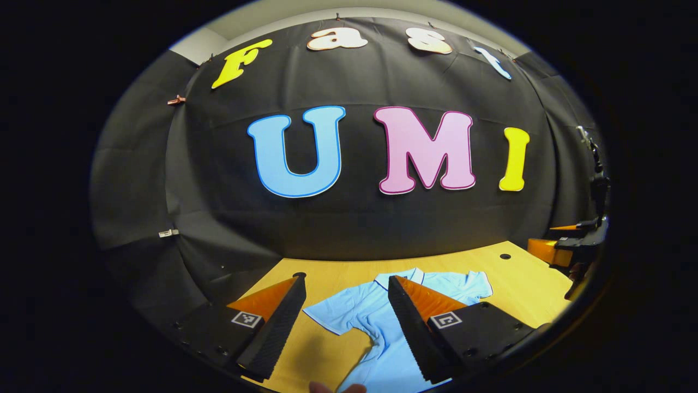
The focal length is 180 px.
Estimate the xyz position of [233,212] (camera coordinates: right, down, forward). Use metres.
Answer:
(-0.459, 0.057, 0.592)

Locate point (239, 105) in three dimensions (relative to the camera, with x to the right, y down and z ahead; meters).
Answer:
(-0.405, -0.396, 0.465)

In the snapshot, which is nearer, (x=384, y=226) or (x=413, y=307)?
(x=413, y=307)

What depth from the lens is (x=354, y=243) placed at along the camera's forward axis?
637mm

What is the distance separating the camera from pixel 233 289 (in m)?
0.586

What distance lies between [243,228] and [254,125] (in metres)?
0.458

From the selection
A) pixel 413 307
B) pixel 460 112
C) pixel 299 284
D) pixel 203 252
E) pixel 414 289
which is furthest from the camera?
pixel 203 252

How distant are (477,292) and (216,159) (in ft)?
3.405

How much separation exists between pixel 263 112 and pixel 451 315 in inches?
26.68

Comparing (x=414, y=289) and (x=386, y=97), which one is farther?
(x=386, y=97)

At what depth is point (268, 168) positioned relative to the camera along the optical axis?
0.529 metres

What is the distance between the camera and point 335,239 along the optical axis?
63.5 centimetres

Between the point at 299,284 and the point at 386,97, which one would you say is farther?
the point at 386,97

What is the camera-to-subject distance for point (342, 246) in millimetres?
649

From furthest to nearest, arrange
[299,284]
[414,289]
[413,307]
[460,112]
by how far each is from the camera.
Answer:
[460,112] → [299,284] → [414,289] → [413,307]

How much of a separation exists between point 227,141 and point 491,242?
1207 millimetres

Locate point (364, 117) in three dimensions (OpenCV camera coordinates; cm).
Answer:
(5.0, -28.4, 47.9)

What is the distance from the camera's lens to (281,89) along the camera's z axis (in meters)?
0.461

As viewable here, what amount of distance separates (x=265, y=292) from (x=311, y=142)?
0.488 meters

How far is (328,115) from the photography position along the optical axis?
1.562 feet

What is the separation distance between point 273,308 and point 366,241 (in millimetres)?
564

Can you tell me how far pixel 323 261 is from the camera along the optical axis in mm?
694

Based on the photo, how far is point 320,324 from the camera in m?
0.337
